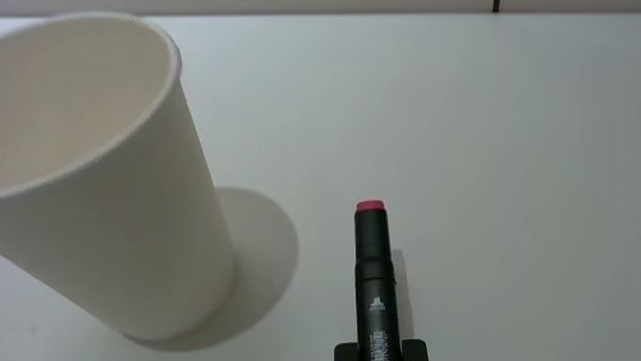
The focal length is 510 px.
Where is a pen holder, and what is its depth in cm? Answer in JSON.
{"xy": [91, 169], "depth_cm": 14.5}
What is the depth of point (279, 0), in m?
0.397
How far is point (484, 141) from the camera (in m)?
0.282
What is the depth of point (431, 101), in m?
0.300
